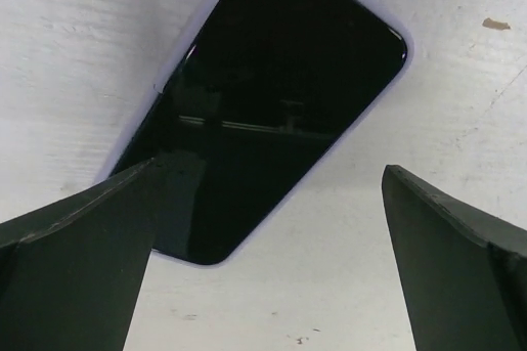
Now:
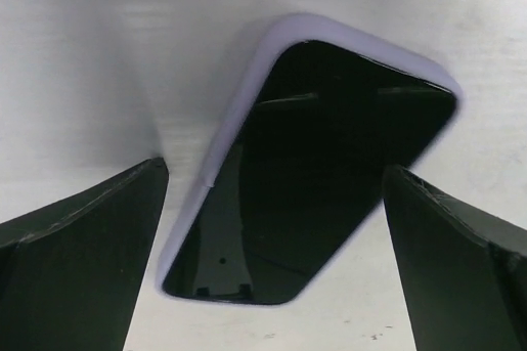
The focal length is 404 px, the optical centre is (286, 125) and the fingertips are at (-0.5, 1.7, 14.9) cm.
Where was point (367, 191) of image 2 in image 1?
[314, 141]
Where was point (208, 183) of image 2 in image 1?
[158, 89]
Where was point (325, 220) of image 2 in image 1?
[268, 165]
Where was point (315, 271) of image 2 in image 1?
[250, 230]
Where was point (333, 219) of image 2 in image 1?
[275, 166]
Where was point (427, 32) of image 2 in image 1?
out of view
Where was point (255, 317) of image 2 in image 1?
[180, 286]
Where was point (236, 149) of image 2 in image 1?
[188, 60]
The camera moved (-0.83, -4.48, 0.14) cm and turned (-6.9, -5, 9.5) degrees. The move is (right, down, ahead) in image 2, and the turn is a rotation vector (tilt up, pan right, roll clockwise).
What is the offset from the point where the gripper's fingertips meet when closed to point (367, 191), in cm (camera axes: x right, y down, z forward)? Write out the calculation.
In image 1: (314, 141)
Lens distortion: small
Without the rotation = (314, 141) rotated by (6.9, 5, -9.5) degrees = (348, 85)
Shift in y = 85 − 191 = -106 px
Pixels from centre = 85 − 125 = -40 px
Depth = (focal length × move down − pixels from centre × move ahead) / shift = (404 × (-4.48) − (-40) × 0.14) / (-106) = (-1809.92 − (-5.6)) / (-106) = -1804.32 / (-106) = 17.0 cm
Right of the camera = (x − centre x) × depth / focal length = (367 − 286) × 17.0 / 404 = 3.4 cm
Down from the camera = (y − centre y) × depth / focal length = (191 − 125) × 17.0 / 404 = 2.8 cm
Offset = (right, down, depth) − fingertips = (3.4, 2.8, 17.0) − (-0.5, 1.7, 14.9) = (3.9, 1.1, 2.1) cm
Would closing now pinch that exact spot? no
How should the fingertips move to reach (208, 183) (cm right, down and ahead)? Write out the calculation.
In image 1: (158, 89)
Lens distortion: small
Without the rotation = (158, 89) rotated by (6.9, 5, -9.5) degrees = (186, 60)
Shift in y = 60 − 183 = -123 px
Pixels from centre = 60 − 125 = -65 px
Depth = (focal length × move down − pixels from centre × move ahead) / shift = (404 × (-4.48) − (-65) × 0.14) / (-123) = (-1809.92 − (-9.1)) / (-123) = -1800.82 / (-123) = 14.6 cm
Right of the camera = (x − centre x) × depth / focal length = (208 − 286) × 14.6 / 404 = -2.8 cm
Down from the camera = (y − centre y) × depth / focal length = (183 − 125) × 14.6 / 404 = 2.1 cm
Offset = (right, down, depth) − fingertips = (-2.8, 2.1, 14.6) − (-0.5, 1.7, 14.9) = (-2.3, 0.4, -0.3) cm
Would closing now pinch that exact spot? maybe
